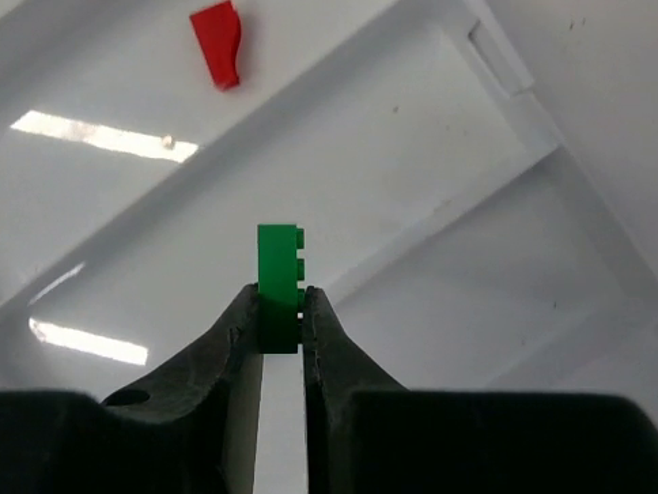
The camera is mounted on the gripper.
<question>How far from the camera would you say point x=241, y=211 is? Report lengths in mm. Number only.</question>
<answer>239</answer>
<question>Point x=40, y=102 — depth? Report lengths in mm. Number only.</question>
<answer>233</answer>
<question>What's the range from the camera to point x=116, y=108? Report lengths in mm. Number only.</question>
<answer>234</answer>
<question>What's the depth to point x=621, y=362? Report lengths in mm. Number only.</question>
<answer>249</answer>
<question>Based on this photo, what's the distance between point x=192, y=29 and point x=245, y=144? Report lengths in mm. Number only.</question>
<answer>56</answer>
